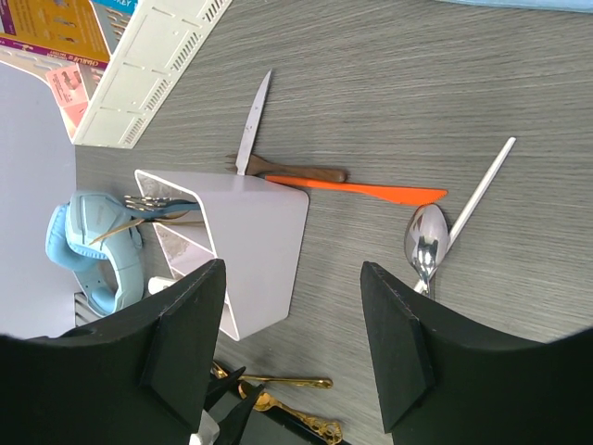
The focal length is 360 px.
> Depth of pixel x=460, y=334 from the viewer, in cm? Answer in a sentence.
The camera is 7.3 cm from pixel x=460, y=334.
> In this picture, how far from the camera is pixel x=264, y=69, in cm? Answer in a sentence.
The camera is 38.5 cm from pixel x=264, y=69.
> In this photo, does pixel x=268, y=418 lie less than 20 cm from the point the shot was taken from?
nope
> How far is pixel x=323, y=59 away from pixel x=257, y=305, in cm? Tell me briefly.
23.8 cm
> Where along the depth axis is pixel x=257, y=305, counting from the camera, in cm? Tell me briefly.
34.1 cm.
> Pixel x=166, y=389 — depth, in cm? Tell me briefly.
Somewhere near 8.3 cm.
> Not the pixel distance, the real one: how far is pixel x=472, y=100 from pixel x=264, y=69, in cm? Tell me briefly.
roughly 21.7 cm
